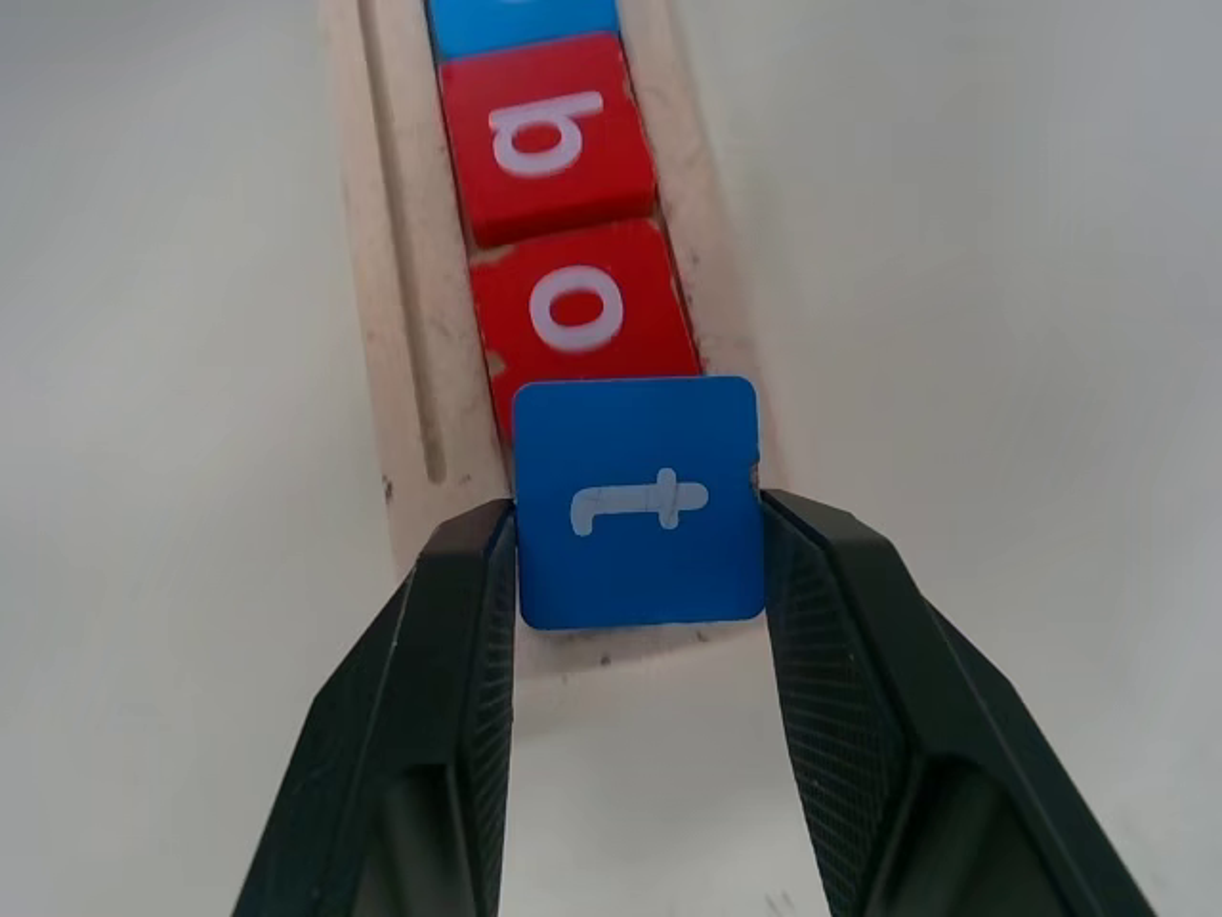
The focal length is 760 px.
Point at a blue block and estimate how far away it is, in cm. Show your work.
Pixel: (638, 505)
Edges: (633, 381), (643, 624)
Size in the image = √((643 − 633)² + (624 − 381)²) = 243 px
Actual size ≈ 3.0 cm
Distance = focal length × actual size ÷ size in the image = 760 × 3.0 ÷ 243 = 9.4 cm
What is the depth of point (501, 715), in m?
0.074
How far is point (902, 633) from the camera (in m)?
0.065
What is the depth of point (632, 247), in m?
0.112
